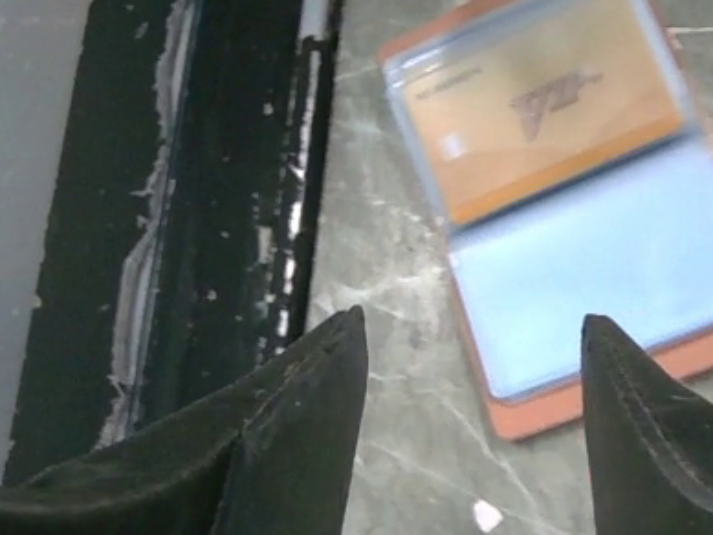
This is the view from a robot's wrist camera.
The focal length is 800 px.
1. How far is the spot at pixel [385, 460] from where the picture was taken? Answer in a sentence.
The image puts the spot at pixel [385, 460] at a depth of 283 mm.
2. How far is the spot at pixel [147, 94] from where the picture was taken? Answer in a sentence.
The image puts the spot at pixel [147, 94] at a depth of 355 mm.
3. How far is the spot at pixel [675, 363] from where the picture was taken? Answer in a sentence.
The image puts the spot at pixel [675, 363] at a depth of 238 mm.
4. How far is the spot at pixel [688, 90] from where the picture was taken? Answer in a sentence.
The image puts the spot at pixel [688, 90] at a depth of 263 mm.
